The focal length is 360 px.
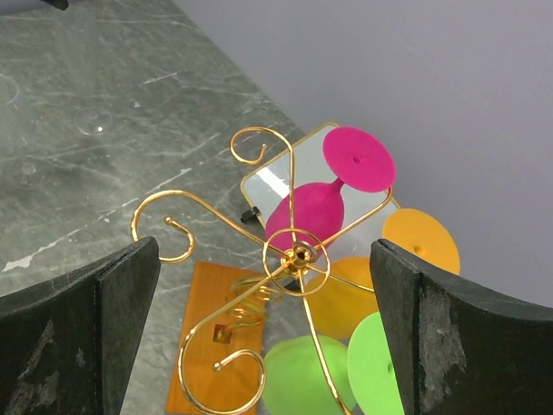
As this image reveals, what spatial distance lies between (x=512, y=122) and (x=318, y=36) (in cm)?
35.8

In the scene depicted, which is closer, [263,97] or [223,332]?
[223,332]

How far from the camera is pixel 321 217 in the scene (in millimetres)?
382

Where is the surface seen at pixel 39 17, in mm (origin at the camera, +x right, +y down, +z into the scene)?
(-501, -401, 743)

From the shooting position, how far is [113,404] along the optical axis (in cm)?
10.7

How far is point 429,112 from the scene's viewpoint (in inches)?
22.56

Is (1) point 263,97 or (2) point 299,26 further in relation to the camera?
(1) point 263,97

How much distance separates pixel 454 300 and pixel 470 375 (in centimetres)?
1.6

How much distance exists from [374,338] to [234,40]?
29.89 inches

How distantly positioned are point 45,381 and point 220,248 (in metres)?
0.542

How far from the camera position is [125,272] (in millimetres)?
114

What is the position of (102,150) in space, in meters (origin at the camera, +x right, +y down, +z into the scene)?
(-0.313, -0.103, 0.637)

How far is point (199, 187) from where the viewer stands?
0.660 m

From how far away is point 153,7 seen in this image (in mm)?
866

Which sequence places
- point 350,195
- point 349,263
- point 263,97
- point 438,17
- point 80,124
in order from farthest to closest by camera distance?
point 263,97
point 80,124
point 350,195
point 438,17
point 349,263

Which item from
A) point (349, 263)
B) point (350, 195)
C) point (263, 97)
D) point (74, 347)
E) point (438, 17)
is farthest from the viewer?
point (263, 97)

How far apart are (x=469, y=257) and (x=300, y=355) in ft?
1.543

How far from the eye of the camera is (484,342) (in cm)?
7.2

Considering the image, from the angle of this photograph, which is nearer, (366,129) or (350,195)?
(350,195)

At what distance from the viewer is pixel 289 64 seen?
0.735 meters

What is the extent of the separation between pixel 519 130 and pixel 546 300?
29.8cm

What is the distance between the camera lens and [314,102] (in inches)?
29.05

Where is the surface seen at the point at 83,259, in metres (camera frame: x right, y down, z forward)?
(-0.291, 0.078, 0.539)
